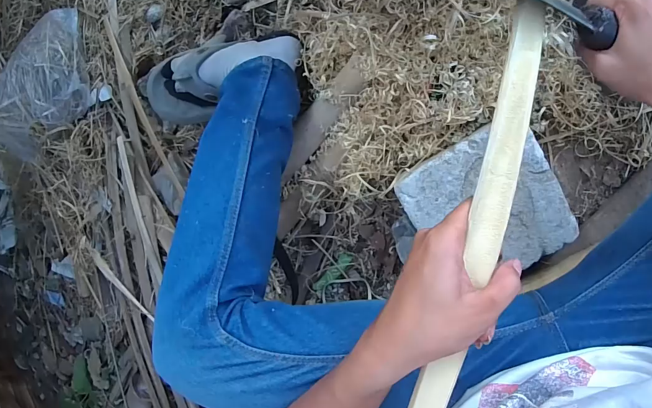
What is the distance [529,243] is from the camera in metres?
0.451

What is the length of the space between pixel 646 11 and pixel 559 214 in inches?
11.99

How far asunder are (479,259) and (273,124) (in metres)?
0.324

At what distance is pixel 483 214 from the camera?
0.814 ft

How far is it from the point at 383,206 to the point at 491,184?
340 millimetres

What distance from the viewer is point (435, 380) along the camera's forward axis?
0.262 metres

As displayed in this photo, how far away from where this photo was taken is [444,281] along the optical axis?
0.758 ft

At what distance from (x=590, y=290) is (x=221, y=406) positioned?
1.333ft

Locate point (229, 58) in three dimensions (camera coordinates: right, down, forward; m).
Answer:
(-0.149, -0.207, 0.520)

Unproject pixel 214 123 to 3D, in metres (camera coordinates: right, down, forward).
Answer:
(-0.148, -0.100, 0.474)

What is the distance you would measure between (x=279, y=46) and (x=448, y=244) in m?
0.407

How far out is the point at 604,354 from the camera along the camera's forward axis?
0.897ft

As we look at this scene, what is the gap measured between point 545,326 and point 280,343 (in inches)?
10.73

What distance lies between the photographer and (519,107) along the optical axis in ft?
0.781

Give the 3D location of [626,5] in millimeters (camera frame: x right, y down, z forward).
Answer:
(222, -153, 194)

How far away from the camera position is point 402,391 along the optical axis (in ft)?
0.985

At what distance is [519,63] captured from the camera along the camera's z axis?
233mm

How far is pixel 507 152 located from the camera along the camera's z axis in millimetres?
242
